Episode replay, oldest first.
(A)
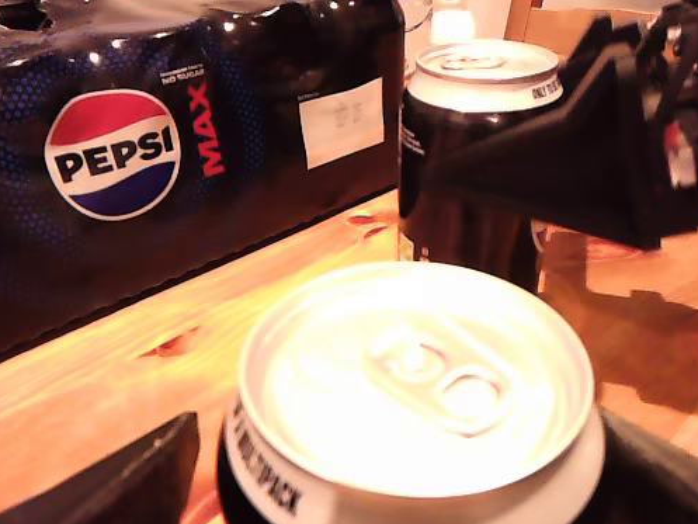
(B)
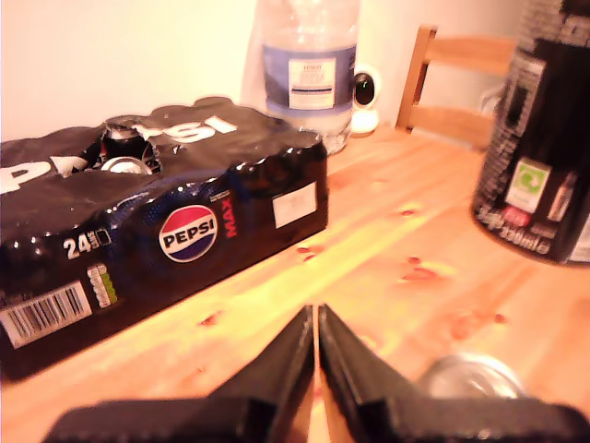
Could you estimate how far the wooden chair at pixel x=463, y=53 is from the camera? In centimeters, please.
~78.5 cm
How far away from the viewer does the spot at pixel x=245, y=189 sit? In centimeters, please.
~42.5 cm
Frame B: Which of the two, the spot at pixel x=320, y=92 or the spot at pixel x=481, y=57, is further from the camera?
the spot at pixel x=481, y=57
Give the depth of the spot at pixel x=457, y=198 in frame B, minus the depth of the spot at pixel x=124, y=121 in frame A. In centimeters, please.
31.3 cm
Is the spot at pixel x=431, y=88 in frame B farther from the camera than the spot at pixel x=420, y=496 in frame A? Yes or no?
yes
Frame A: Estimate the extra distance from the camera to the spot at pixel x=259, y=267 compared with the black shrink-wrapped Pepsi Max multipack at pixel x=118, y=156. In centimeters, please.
~5.5 cm
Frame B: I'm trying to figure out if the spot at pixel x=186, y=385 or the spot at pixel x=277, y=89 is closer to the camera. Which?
the spot at pixel x=186, y=385
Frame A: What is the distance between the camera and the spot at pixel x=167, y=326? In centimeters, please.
~29.3 cm
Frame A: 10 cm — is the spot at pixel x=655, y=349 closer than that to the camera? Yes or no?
no
